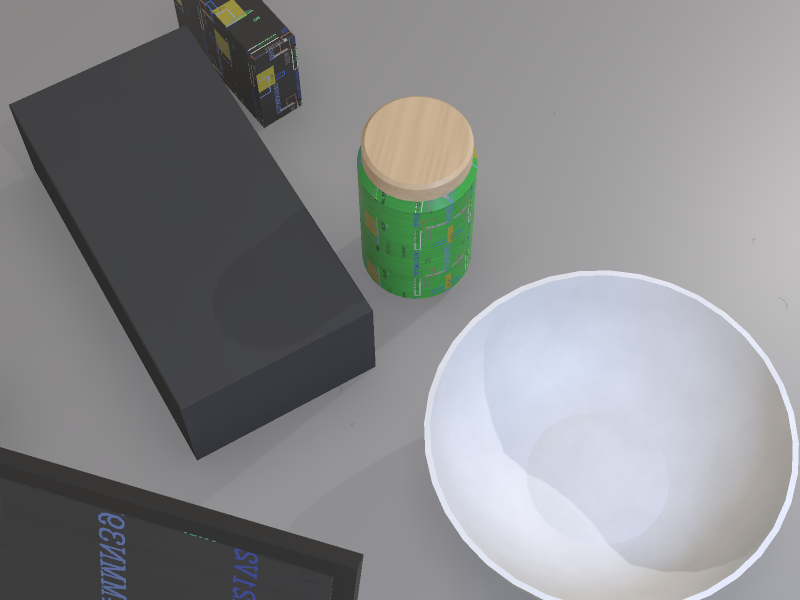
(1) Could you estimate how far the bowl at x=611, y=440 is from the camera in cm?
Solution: 81.6 cm.
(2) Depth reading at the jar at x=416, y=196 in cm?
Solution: 76.5 cm.
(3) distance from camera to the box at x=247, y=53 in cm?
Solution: 86.3 cm.
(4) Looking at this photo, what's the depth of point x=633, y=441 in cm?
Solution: 81.6 cm.
